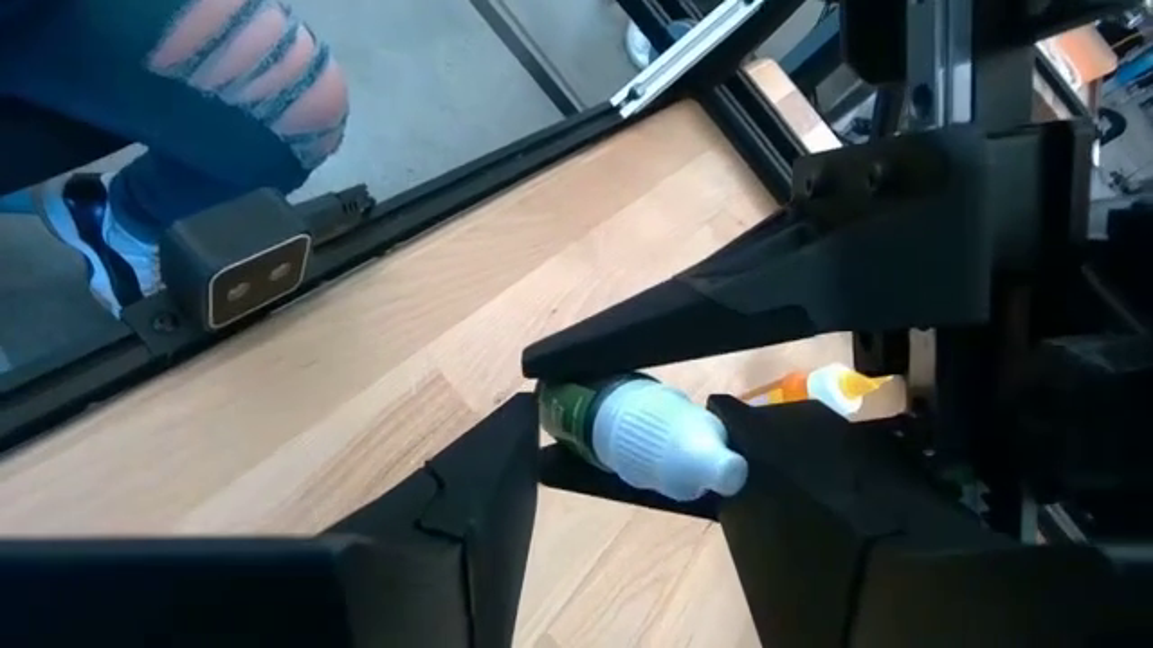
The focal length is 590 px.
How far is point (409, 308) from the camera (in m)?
0.303
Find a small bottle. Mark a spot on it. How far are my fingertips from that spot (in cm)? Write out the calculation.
Where the fingertips would meet: at (629, 420), depth ≈ 10.9 cm
Small bottle: at (626, 422), depth ≈ 9.4 cm
Forward = object depth − fingertip depth = 9.4 − 10.9 = -1.5 cm
Right of the fingertips ≈ -0.2 cm
Down from the fingertips ≈ -0.2 cm
Total distance = √(forward² + right² + down²) = √((-1.5)² + (-0.2)² + (-0.2)²) = 1.5 cm
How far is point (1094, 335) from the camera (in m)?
0.093
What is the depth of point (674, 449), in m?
0.088
